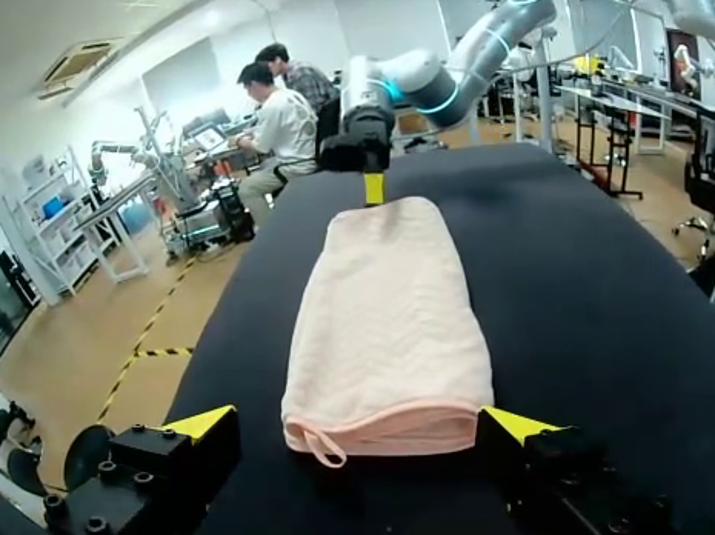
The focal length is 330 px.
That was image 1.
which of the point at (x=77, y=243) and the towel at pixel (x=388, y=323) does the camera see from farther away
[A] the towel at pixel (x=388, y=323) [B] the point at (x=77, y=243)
B
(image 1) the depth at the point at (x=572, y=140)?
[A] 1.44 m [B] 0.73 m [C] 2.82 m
C
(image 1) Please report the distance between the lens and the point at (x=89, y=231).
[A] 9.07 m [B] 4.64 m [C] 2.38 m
C
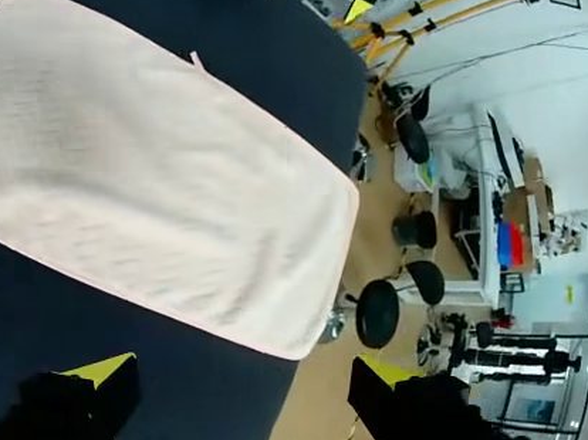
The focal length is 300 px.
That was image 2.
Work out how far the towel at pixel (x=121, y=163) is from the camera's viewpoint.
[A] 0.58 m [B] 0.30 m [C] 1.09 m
B
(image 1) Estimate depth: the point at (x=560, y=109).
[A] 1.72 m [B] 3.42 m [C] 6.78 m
B
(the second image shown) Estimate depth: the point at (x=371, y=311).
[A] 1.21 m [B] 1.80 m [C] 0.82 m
A
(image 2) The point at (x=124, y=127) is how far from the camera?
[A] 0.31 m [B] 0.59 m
A
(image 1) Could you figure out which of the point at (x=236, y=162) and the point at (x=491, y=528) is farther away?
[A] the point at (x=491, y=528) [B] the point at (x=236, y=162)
B
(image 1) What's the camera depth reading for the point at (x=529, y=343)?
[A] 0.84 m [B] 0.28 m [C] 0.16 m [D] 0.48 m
B
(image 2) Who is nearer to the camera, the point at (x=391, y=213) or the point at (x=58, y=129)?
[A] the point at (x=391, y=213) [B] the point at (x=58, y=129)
B
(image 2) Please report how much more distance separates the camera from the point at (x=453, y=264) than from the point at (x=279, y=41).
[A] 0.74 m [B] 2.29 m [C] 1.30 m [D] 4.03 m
B
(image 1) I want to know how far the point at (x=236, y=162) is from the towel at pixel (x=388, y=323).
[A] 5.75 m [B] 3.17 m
B
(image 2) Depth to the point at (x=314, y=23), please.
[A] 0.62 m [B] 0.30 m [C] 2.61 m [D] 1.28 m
A
